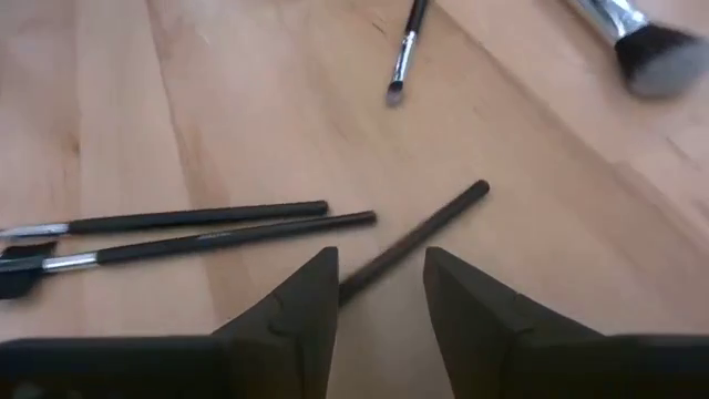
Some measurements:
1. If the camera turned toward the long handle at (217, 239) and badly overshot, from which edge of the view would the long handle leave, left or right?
right
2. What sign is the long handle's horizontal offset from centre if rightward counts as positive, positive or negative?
negative
